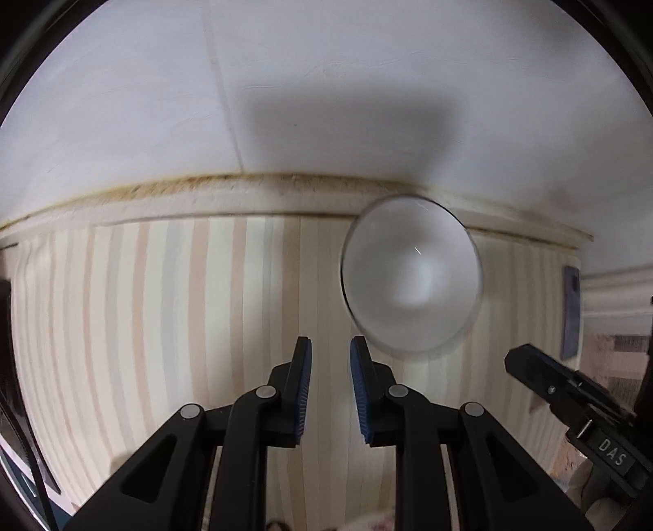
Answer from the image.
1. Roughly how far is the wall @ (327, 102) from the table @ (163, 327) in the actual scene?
approx 0.226 metres
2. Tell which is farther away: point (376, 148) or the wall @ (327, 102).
The more distant is point (376, 148).
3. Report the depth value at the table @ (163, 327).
Around 0.190 metres.
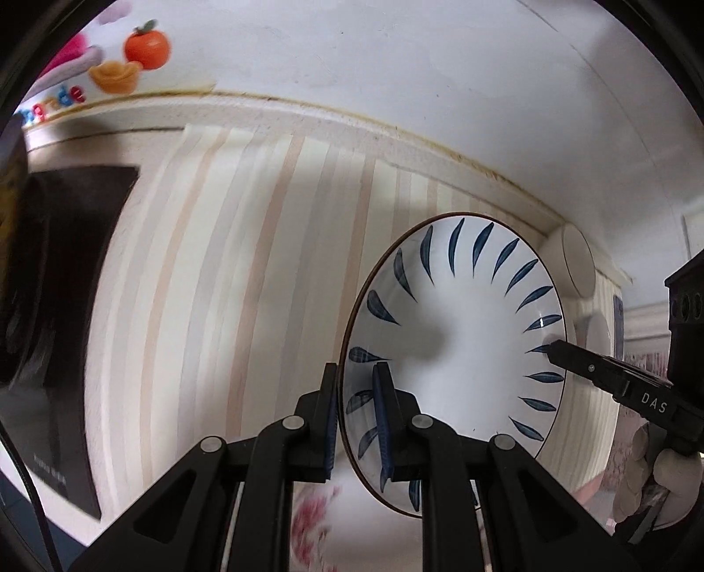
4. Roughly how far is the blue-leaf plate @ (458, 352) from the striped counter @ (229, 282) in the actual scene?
approx 0.199 metres
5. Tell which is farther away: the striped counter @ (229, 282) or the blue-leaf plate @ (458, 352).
The more distant is the striped counter.
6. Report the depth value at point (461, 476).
Around 0.051 metres.
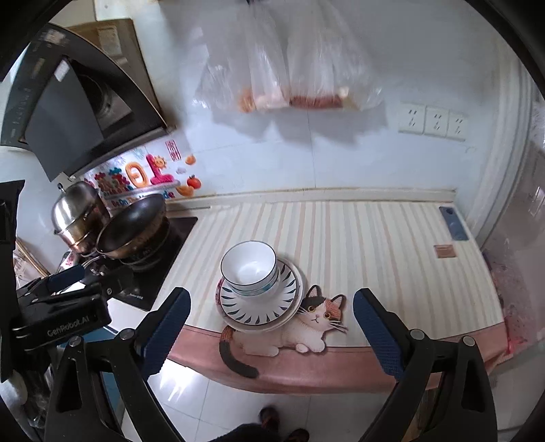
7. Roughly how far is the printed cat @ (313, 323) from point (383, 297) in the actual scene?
approx 0.177 metres
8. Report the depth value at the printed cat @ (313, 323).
Around 0.424 metres.
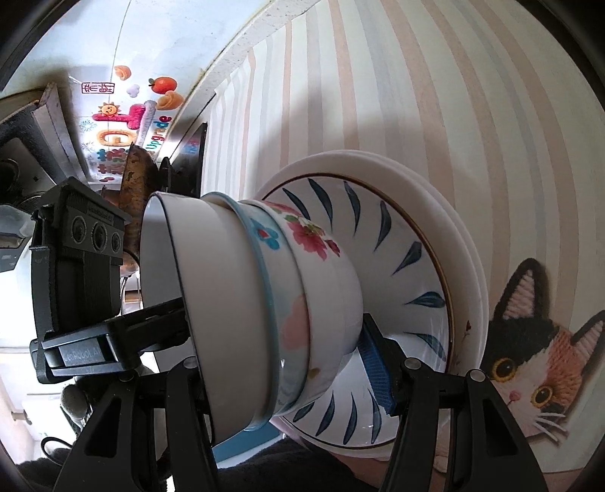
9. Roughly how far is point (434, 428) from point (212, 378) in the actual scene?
approx 0.072 metres
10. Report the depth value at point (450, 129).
Around 0.105 metres.
